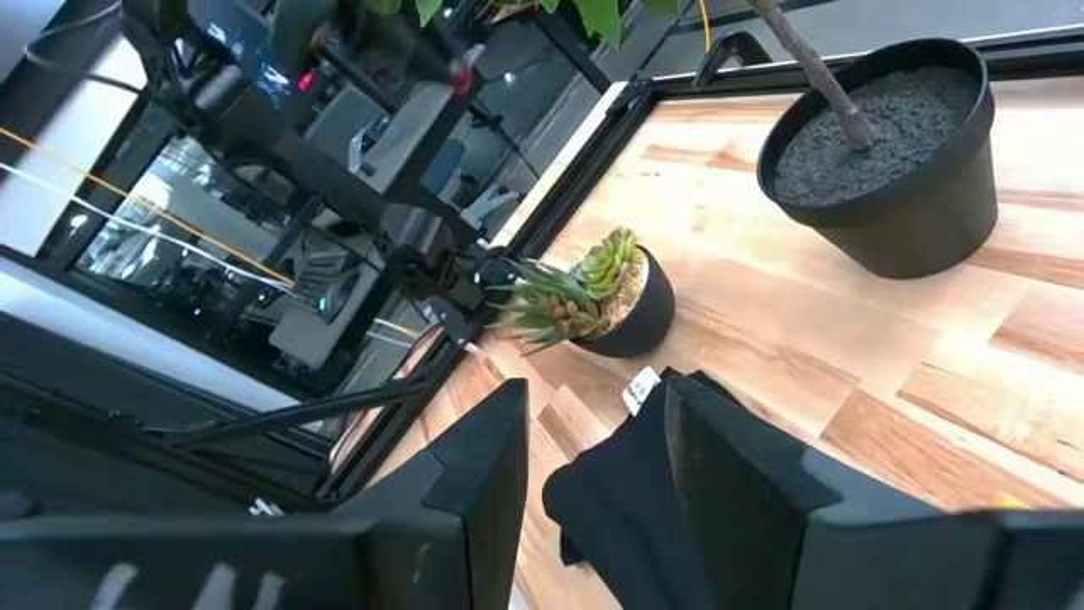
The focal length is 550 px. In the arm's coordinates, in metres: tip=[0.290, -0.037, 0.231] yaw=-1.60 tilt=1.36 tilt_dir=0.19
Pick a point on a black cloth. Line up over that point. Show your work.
Black cloth: pixel (607, 493)
Where the gripper would land: below the picture
Error right in the picture ≈ -0.170 m
Error up in the picture ≈ 0.154 m
Picture right, in the arm's axes = (cos(yaw), sin(yaw)) = (cos(-1.60), sin(-1.60)) = (-0.029, -1.000)
Picture up, in the arm's axes = (-sin(yaw), cos(yaw)) = (1.000, -0.029)
Move = error right * picture right + error up * picture up = -0.170 * (-0.029, -1.000) + 0.154 * (1.000, -0.029) = (0.159, 0.166) m
Target = tip + move = (0.290, -0.037) + (0.159, 0.166) = (0.449, 0.129) m
Length of the move = sqrt(0.159^2 + 0.166^2) = 0.230 m
Lined up before the move (within 0.02 m)? 0.230 >= 0.02, so no
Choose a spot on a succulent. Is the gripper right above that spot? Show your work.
Succulent: pixel (559, 316)
Where the gripper would land: below the picture
Error right in the picture ≈ -0.145 m
Error up in the picture ≈ 0.272 m
Picture right, in the arm's axes = (cos(yaw), sin(yaw)) = (cos(-1.60), sin(-1.60)) = (-0.029, -1.000)
Picture up, in the arm's axes = (-sin(yaw), cos(yaw)) = (1.000, -0.029)
Move = error right * picture right + error up * picture up = -0.145 * (-0.029, -1.000) + 0.272 * (1.000, -0.029) = (0.276, 0.137) m
Target = tip + move = (0.290, -0.037) + (0.276, 0.137) = (0.566, 0.100) m
Length of the move = sqrt(0.276^2 + 0.137^2) = 0.308 m
Lined up (within 0.02 m)? 0.308 >= 0.02, so no
